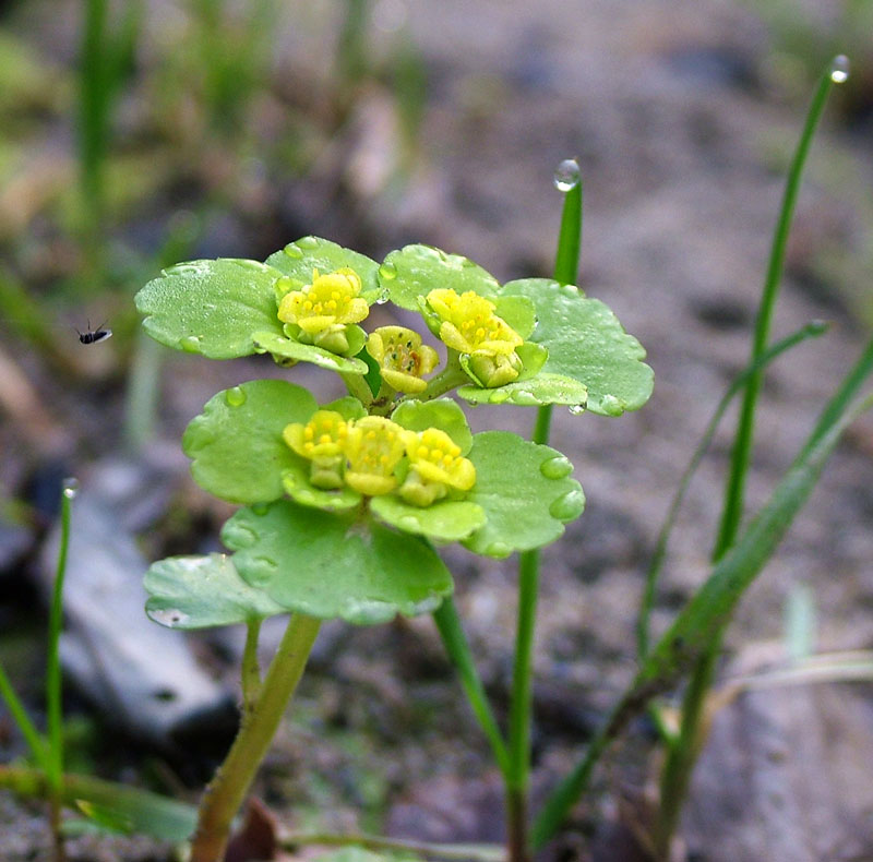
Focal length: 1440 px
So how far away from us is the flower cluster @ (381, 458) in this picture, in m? Depth: 0.102 metres.
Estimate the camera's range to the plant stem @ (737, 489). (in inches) Maybe 5.4 inches.
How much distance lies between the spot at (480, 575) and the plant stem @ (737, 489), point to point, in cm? About 5.5 centimetres.
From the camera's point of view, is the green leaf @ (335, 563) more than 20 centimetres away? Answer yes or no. No
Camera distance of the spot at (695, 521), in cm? Close to 20.2 centimetres.
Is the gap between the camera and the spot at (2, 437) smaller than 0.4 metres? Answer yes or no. Yes
